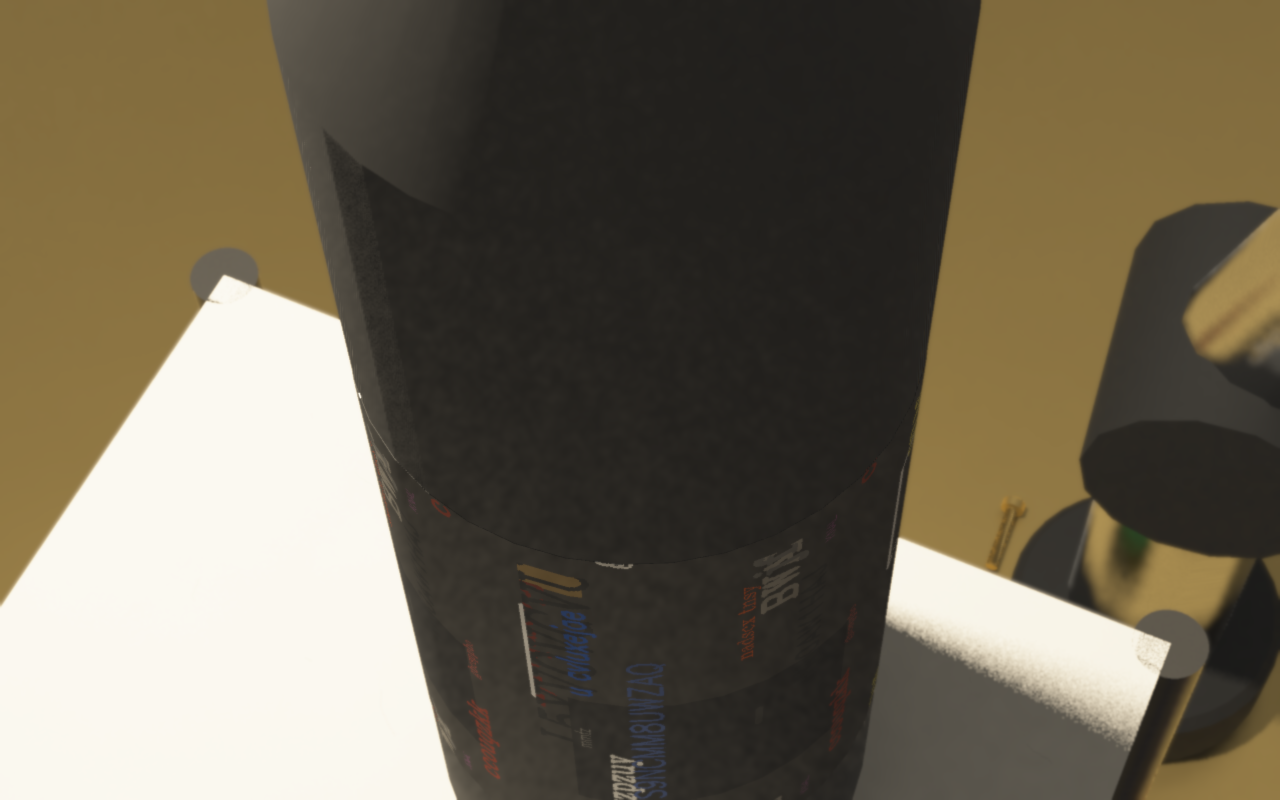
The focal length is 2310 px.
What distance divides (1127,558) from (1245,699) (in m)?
0.100

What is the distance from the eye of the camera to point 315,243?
1045mm

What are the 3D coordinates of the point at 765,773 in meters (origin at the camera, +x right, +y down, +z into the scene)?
(0.022, 0.065, 0.404)

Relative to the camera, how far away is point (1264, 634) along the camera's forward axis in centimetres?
89.5

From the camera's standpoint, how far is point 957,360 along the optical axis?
100.5 centimetres

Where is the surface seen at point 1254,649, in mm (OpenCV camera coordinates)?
(237, 96, 892)

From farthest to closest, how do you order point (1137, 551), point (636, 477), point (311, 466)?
point (1137, 551) > point (311, 466) > point (636, 477)

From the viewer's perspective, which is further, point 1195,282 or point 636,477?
point 1195,282

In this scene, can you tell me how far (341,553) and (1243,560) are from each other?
0.420m

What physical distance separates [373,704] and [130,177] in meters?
0.632

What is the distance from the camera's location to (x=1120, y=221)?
104.2cm

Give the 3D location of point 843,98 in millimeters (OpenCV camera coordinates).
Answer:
(23, -34, 260)

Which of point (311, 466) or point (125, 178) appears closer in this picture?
point (311, 466)

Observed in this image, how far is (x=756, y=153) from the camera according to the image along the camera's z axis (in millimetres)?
257

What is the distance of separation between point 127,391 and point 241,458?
1.665 feet

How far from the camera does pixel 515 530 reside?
325 millimetres

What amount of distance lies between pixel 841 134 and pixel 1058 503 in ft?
2.382

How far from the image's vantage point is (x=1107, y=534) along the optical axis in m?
0.831

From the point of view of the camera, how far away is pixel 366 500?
1.675 feet

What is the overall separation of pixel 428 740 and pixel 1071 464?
0.548 metres

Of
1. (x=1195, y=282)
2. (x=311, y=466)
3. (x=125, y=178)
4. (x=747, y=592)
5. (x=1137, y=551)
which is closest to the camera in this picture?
(x=747, y=592)

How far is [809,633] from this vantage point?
1.196ft

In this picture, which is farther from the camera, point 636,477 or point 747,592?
point 747,592
